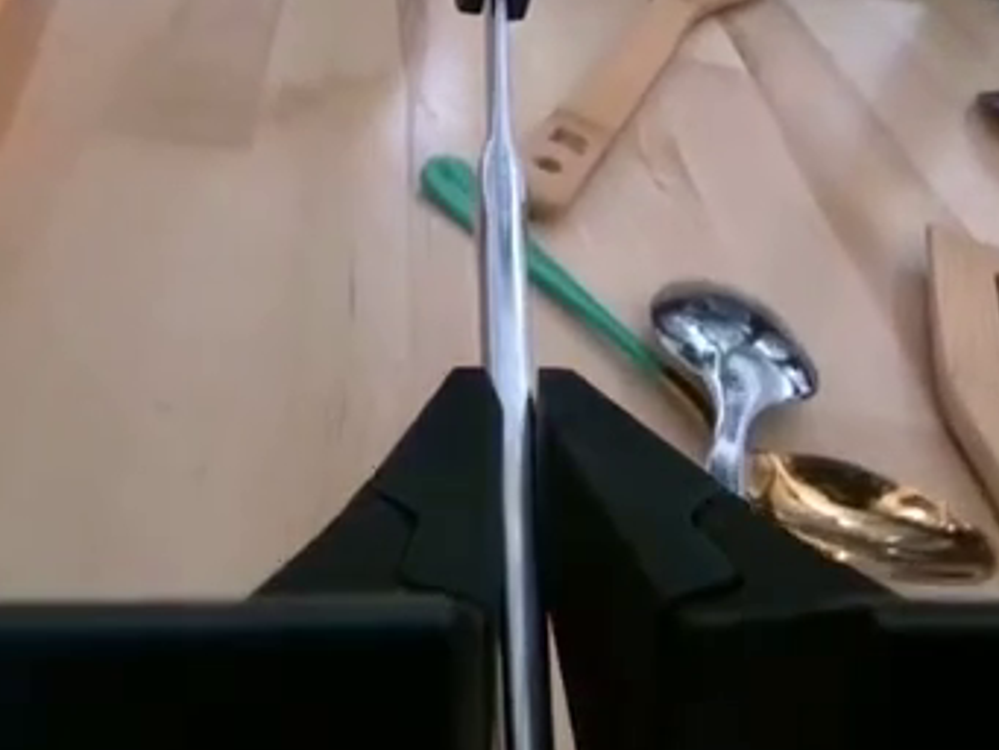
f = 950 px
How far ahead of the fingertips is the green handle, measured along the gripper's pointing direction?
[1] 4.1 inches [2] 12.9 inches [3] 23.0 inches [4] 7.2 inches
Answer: [4]
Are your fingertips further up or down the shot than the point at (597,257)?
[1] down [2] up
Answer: [1]
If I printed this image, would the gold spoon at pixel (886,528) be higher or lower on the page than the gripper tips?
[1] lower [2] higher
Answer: [1]
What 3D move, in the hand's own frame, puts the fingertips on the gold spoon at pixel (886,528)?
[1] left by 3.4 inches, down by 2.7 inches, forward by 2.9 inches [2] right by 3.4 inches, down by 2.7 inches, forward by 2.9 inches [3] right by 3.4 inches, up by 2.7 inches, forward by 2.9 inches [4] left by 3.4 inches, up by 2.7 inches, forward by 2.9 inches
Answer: [2]
